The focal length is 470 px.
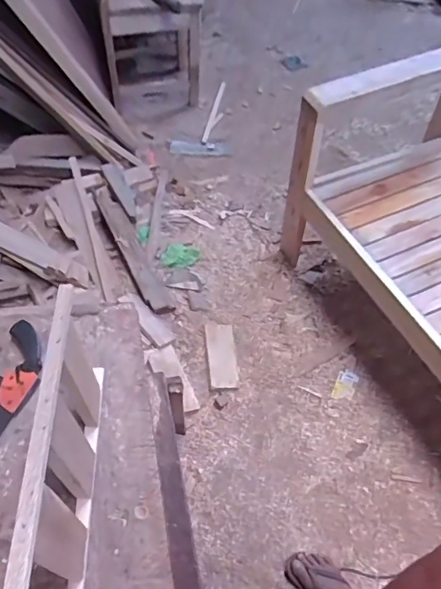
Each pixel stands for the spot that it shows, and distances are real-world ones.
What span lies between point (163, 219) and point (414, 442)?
1322 mm

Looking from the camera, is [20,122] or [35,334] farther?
[20,122]

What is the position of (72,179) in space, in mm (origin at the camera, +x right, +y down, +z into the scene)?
(-608, -446, 2062)

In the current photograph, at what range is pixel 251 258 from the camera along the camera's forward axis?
2.108 meters

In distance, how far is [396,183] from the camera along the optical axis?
1855mm

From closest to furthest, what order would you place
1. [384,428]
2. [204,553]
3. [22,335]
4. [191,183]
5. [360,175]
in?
[22,335] → [204,553] → [384,428] → [360,175] → [191,183]

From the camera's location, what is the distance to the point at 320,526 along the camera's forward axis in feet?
4.577

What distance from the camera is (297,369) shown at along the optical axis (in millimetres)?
1773

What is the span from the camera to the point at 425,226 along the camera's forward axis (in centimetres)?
171.7

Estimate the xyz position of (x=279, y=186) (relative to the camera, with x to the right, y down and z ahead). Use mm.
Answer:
(290, -505, 2512)

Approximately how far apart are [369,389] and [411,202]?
0.677m

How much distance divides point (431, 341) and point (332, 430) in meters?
0.462

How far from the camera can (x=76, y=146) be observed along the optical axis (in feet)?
7.262

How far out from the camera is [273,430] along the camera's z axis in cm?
161.1

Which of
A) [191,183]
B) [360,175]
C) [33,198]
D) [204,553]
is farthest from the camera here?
[191,183]

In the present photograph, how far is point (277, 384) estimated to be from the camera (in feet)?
5.645

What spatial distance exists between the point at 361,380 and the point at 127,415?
1.202 meters

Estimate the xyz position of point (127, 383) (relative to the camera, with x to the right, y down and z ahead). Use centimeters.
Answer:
(-17.0, 16.7, 85.0)

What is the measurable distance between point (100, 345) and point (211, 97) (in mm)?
2171

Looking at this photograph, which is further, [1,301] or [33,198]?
[33,198]

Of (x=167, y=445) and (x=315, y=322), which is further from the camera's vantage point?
(x=315, y=322)

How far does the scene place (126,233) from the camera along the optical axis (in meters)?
1.934

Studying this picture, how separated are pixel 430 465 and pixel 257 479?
0.590 meters
